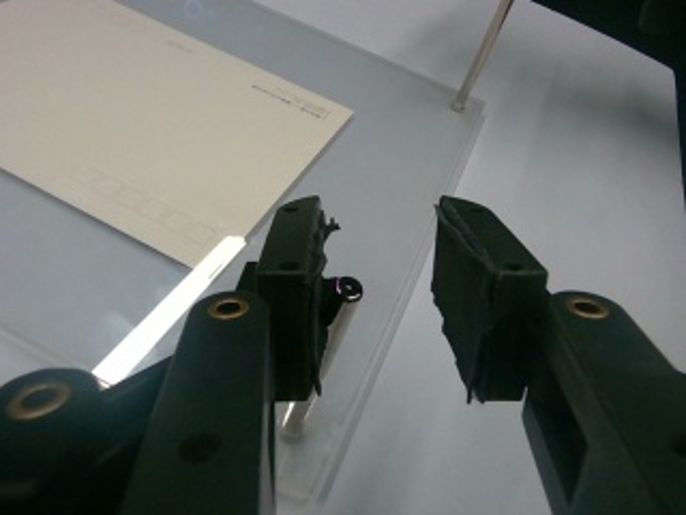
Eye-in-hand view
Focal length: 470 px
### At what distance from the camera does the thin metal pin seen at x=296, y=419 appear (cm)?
That's 14.4 centimetres.

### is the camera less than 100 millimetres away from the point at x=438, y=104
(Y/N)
N

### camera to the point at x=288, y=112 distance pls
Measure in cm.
Its depth is about 24.1 centimetres.

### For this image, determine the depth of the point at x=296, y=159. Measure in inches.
Estimated at 8.6 inches.

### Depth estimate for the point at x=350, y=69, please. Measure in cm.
I'd estimate 28.2 centimetres.

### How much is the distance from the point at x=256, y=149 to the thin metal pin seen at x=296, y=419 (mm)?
Best guess: 127 millimetres.

